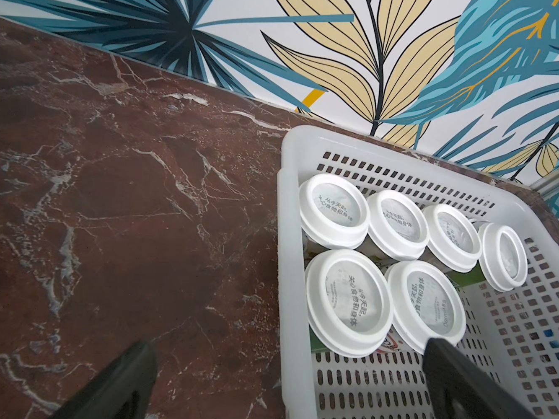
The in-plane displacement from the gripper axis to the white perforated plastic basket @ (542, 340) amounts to 281 mm to the right and 190 mm down.
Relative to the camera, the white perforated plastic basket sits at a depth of 311 mm.
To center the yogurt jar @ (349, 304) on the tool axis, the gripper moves 45 mm to the right and 78 mm down.
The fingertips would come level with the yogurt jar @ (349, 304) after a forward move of 90 mm.
